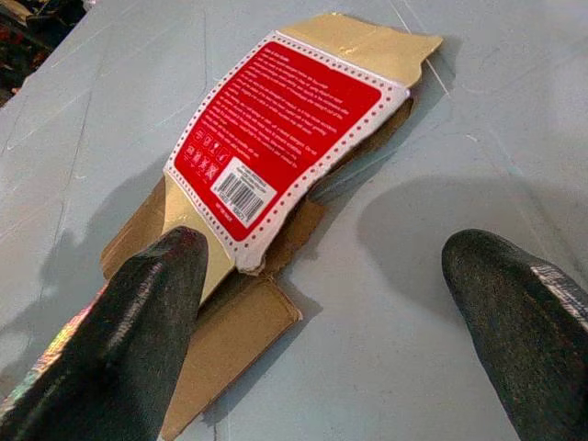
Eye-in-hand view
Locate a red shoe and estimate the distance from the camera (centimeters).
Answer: I can't answer that: there isn't a red shoe in the photo.
what is distance of point (x=127, y=205) to the camera
Give it in centimeters.
Answer: 20.3 centimeters from the camera.
package visible?
Answer: Yes.
